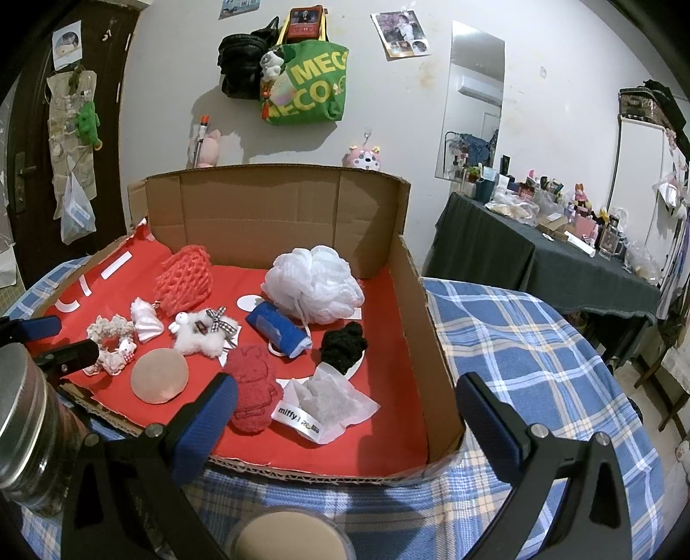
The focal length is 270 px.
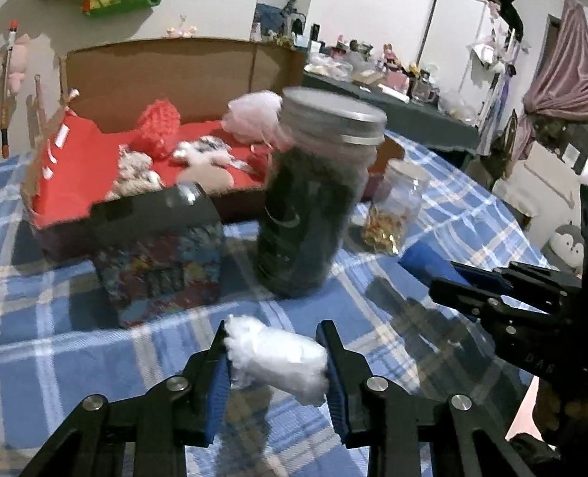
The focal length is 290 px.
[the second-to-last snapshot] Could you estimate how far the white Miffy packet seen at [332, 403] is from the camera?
0.164m
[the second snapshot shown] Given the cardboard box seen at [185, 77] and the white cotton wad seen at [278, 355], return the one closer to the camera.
the white cotton wad
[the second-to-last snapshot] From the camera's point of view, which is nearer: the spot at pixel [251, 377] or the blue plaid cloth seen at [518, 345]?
the spot at pixel [251, 377]
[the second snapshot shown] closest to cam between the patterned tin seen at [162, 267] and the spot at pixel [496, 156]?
the patterned tin seen at [162, 267]
